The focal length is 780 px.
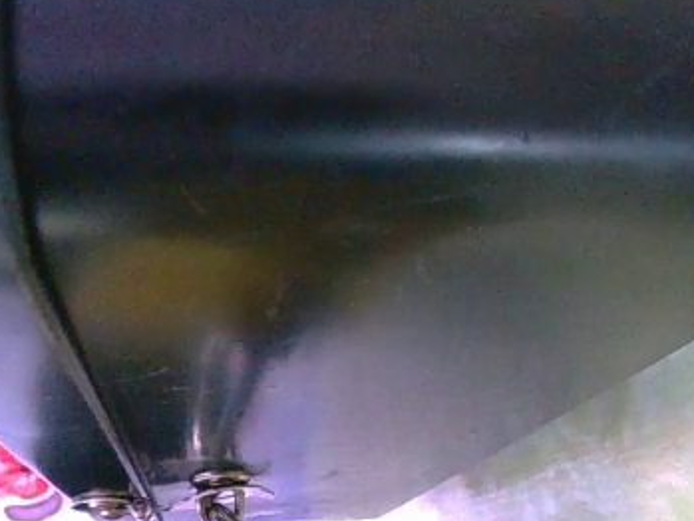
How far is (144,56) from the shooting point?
4.6 centimetres

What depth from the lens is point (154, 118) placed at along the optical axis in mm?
46

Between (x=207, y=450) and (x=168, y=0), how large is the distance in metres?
0.08

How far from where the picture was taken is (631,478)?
14.1 centimetres

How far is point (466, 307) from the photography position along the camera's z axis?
0.07 metres

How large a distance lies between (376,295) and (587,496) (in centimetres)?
11.6

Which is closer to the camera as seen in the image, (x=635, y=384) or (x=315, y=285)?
(x=315, y=285)

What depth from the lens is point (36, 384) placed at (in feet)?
0.24

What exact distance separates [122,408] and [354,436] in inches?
1.42

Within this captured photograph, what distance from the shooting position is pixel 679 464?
0.413 ft

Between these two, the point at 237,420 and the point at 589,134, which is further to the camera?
the point at 237,420

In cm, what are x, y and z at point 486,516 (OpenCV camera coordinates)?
(4.0, 7.3, 21.5)

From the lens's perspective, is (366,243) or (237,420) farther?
(237,420)

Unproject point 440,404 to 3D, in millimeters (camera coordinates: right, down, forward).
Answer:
(12, 18, 96)

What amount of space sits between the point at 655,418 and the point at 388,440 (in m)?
0.05

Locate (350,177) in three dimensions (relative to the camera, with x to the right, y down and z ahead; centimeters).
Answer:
(0.0, -0.5, 4.9)

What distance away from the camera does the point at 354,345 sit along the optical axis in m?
0.07

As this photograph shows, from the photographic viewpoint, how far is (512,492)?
196 mm

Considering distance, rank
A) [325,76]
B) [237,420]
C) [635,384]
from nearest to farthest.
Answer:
[325,76] → [237,420] → [635,384]

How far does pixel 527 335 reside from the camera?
0.241 feet

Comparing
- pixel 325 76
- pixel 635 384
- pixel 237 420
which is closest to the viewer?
pixel 325 76

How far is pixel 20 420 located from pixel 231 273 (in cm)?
4.6

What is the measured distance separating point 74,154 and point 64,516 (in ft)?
2.34
